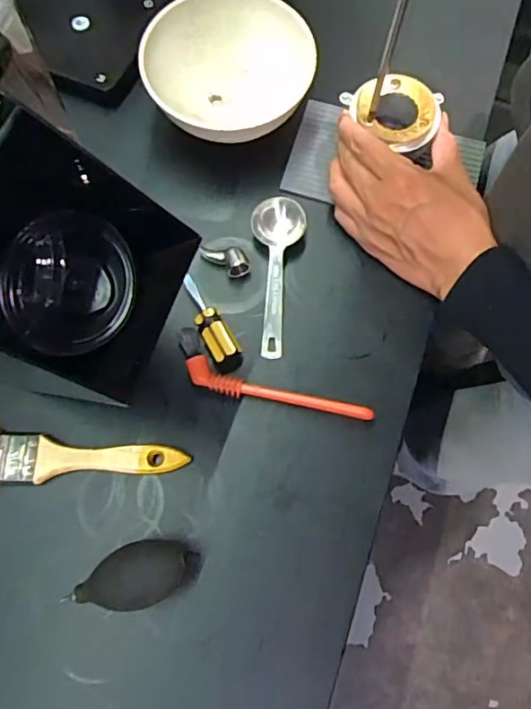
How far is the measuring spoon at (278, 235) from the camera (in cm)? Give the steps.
Opposite edges: (278, 196), (278, 358)
True span across the view: about 13.2 cm
Span in pixels = 358 - 196 = 162 px
Focal length: about 530 px
Distance from the camera = focal length * true span / span in pixels = 530 * 13.2 / 162 = 43.2 cm
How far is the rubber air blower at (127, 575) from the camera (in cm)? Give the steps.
Opposite edges: (77, 603), (192, 546)
True span across the view: about 8.7 cm
Span in pixels = sqrt((192 - 77)^2 + (603 - 546)^2) = 128 px
Distance from the camera = focal length * true span / span in pixels = 530 * 8.7 / 128 = 36.0 cm
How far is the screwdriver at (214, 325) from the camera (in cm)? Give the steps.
Opposite edges: (187, 273), (233, 372)
True span across the view: about 8.6 cm
Span in pixels = sqrt((233 - 187)^2 + (372 - 273)^2) = 109 px
Distance from the camera = focal length * true span / span in pixels = 530 * 8.6 / 109 = 41.8 cm
